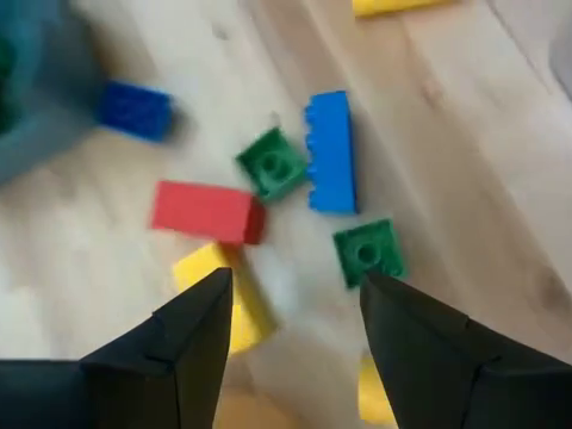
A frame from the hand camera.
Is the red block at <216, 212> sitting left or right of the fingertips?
left

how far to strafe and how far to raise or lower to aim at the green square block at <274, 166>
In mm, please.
left: 4 and up: 5

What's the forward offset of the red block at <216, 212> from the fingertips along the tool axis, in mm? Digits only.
113

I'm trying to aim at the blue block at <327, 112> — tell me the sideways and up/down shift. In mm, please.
right: 24 and up: 37

